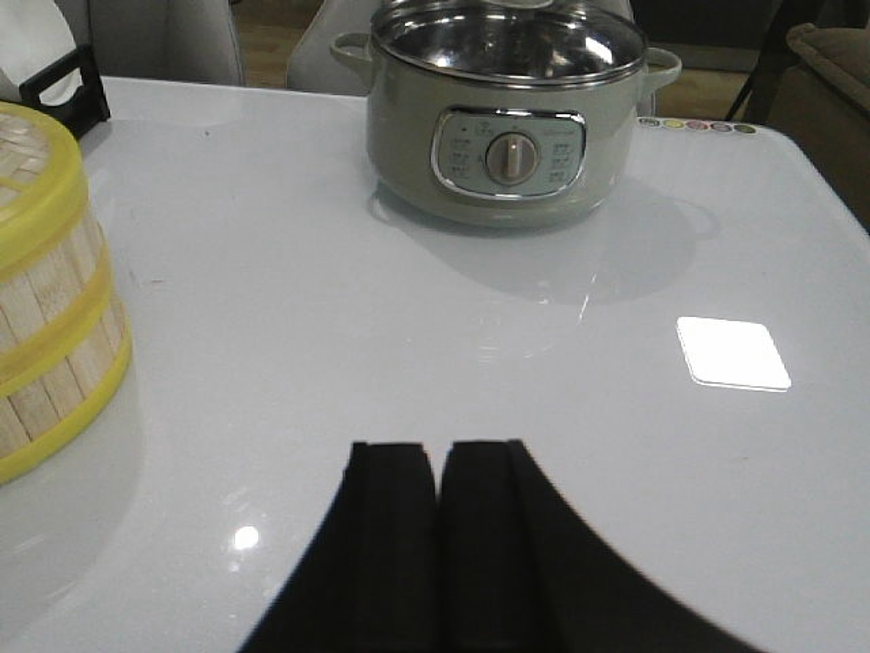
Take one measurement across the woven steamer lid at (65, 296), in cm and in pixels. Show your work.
Actual span: about 18.2 cm
Opposite edges: (65, 129), (65, 444)
Span in pixels = 444 - 129 = 315 px
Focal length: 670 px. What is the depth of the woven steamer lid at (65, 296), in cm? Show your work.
Depth = focal length * actual span / span in pixels = 670 * 18.2 / 315 = 38.7 cm
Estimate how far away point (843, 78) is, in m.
1.330
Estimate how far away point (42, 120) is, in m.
0.408
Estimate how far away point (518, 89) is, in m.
0.499
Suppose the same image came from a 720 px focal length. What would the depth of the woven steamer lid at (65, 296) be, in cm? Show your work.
Depth = focal length * actual span / span in pixels = 720 * 18.2 / 315 = 41.6 cm
